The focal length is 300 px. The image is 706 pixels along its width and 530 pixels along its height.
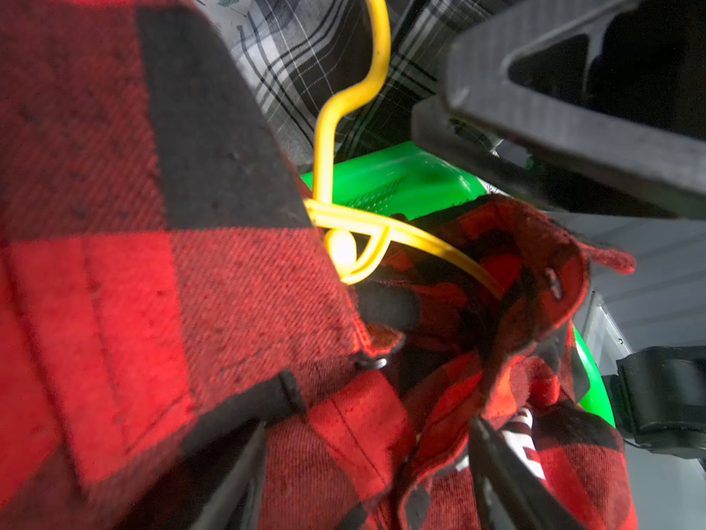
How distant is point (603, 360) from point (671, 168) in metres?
0.57

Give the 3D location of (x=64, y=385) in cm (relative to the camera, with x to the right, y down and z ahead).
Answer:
(-5.2, 2.0, 5.6)

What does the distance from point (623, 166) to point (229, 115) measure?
0.276ft

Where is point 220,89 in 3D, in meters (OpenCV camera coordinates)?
(-0.027, -0.034, 0.062)

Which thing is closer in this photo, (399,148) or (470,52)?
(470,52)

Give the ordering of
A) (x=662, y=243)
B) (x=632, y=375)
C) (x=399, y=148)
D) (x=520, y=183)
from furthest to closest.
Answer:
(x=662, y=243), (x=632, y=375), (x=399, y=148), (x=520, y=183)

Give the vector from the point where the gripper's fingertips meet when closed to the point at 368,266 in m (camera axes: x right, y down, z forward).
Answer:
(0.002, -0.050, 0.014)

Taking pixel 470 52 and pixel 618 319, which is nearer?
pixel 470 52

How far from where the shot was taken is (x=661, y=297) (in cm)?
49.9

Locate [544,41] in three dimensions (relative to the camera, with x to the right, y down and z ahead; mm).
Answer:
(42, -45, 63)

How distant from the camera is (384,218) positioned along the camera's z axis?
107mm

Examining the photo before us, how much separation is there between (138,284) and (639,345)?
0.79 metres

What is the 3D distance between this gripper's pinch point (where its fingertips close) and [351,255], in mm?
55

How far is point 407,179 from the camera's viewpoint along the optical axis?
21.9 centimetres

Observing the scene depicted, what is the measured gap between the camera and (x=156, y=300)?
0.204 ft

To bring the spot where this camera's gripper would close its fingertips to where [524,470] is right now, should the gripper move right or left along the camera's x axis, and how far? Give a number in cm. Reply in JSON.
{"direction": "right", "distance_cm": 3.7}

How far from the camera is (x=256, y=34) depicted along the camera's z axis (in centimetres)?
16.8

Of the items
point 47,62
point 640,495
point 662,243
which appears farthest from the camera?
point 662,243

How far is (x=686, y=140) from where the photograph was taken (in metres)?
0.06

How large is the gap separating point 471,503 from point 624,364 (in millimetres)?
324

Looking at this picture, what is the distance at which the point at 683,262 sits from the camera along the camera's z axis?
462mm

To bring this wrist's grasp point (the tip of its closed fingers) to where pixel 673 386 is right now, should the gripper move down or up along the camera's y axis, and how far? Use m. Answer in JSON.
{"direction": "down", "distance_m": 0.056}

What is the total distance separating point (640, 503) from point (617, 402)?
0.636 ft

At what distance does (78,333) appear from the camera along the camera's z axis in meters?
0.06

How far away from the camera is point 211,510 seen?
0.210 ft

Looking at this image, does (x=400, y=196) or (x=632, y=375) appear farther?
(x=632, y=375)

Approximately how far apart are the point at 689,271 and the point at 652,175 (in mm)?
634
